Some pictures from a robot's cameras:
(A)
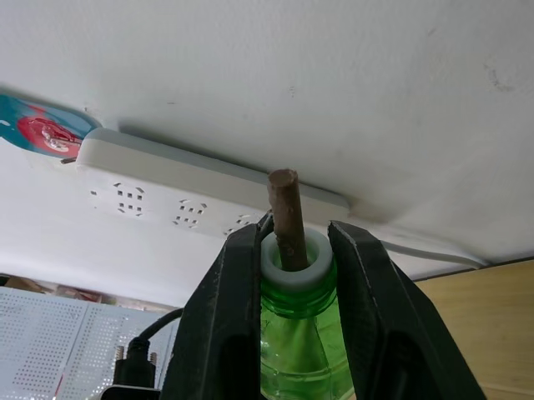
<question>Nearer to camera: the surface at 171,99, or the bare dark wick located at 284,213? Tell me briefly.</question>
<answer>The bare dark wick located at 284,213, I think.</answer>
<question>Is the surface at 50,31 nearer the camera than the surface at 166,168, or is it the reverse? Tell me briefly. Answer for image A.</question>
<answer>Looks like the surface at 50,31.</answer>
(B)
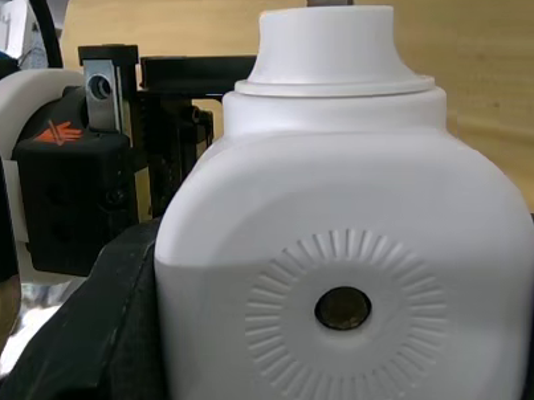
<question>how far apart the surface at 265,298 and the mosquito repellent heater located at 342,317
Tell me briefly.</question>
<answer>Looks like 1.2 cm.</answer>
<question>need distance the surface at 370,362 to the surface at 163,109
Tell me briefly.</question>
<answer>About 9.8 cm, straight-line.</answer>
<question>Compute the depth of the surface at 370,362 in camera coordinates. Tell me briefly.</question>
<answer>That's 7.7 cm.</answer>
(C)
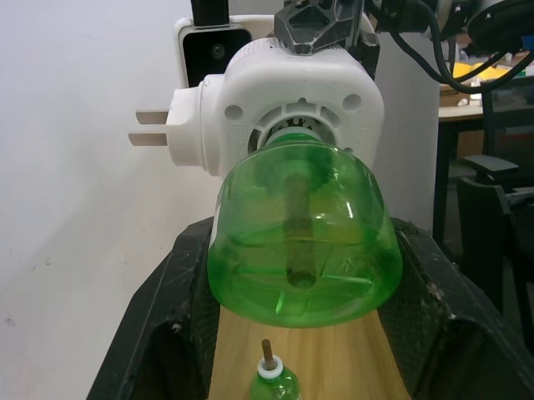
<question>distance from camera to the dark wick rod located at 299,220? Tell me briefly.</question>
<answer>6.2 cm.</answer>
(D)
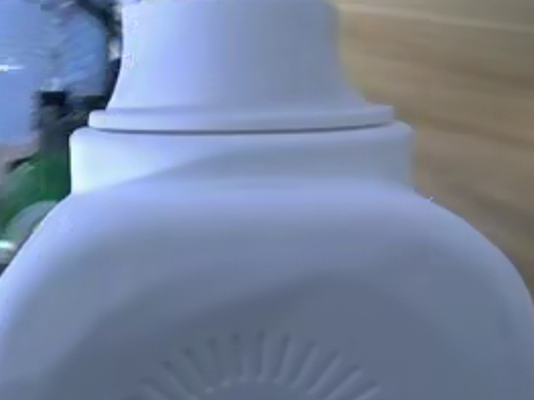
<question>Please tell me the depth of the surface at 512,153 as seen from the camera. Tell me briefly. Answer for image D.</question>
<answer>Close to 40.7 cm.</answer>
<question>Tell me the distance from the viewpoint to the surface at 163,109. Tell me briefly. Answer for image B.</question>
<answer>Close to 14.8 cm.</answer>
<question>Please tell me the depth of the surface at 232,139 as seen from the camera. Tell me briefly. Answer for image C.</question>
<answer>About 10.6 cm from the camera.</answer>
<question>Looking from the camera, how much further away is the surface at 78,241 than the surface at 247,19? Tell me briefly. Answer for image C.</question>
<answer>Looks like 3.1 cm.</answer>
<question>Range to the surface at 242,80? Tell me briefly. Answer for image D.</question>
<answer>Approximately 8.0 cm.</answer>
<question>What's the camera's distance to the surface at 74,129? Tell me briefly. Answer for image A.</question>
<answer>I'd estimate 21.3 cm.</answer>
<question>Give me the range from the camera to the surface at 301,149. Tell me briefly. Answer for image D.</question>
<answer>Roughly 7.8 cm from the viewpoint.</answer>
